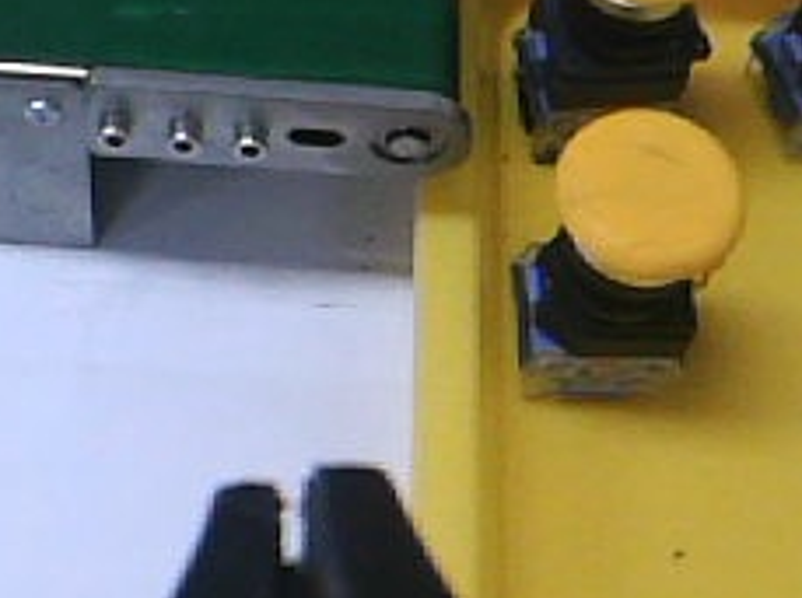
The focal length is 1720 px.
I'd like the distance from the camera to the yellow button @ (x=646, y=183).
Estimated at 33.8 cm.

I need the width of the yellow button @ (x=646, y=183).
The yellow button @ (x=646, y=183): about 3.5 cm.

